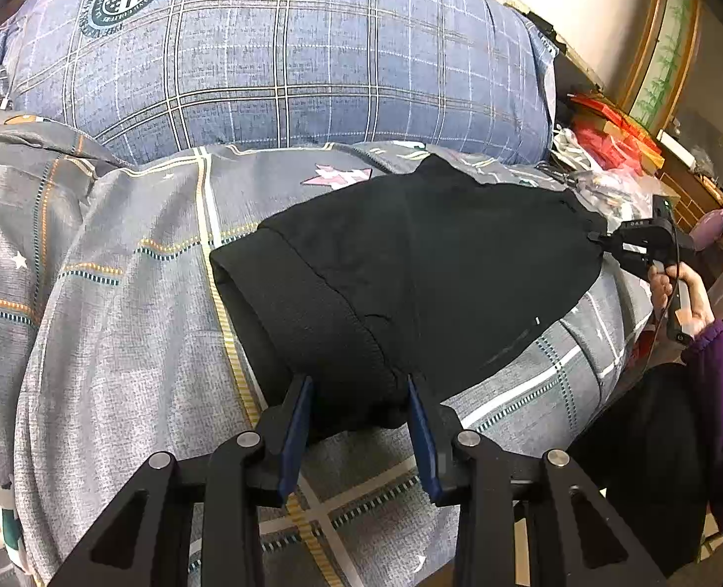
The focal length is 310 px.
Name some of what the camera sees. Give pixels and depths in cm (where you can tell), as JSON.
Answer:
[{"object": "black pants", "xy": [422, 284]}, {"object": "grey patterned bedspread", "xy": [124, 324], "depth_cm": 14.4}, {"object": "blue plaid pillow", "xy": [273, 61], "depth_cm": 32.4}]

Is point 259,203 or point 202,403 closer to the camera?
point 202,403

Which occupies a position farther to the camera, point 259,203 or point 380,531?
point 259,203

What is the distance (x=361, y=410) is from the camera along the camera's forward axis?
117 mm

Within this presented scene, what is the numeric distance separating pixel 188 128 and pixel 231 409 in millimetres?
379

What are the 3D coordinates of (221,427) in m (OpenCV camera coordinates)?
(-0.069, 0.066, 0.130)

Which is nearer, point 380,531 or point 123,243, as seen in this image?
point 380,531

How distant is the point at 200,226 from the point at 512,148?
737 mm

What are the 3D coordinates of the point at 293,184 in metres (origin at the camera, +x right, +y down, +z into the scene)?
(-0.069, -0.112, 0.294)

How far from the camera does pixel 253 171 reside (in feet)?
0.99

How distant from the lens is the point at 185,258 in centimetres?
19.2

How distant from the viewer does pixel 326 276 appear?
13.2cm

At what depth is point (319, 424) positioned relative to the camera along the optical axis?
0.12 m

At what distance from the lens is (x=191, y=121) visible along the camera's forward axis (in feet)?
1.04

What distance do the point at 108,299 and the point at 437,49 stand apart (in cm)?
62.1

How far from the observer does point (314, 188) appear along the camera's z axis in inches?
11.58

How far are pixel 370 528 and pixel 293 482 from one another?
7.9cm

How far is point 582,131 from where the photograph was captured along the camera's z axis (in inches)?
26.52
